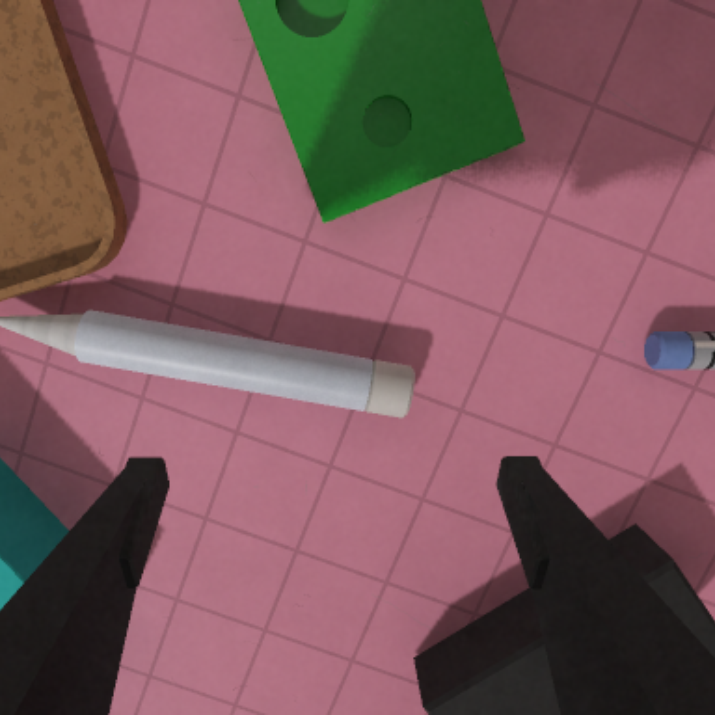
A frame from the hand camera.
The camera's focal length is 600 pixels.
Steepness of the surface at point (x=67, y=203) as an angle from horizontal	0°
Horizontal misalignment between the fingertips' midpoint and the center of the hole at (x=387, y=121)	8.2 cm
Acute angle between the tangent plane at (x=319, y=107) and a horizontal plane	0°
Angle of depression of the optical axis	79°
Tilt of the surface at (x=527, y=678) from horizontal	0°
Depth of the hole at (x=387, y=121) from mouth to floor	0.3 cm
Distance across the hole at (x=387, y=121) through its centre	1.4 cm
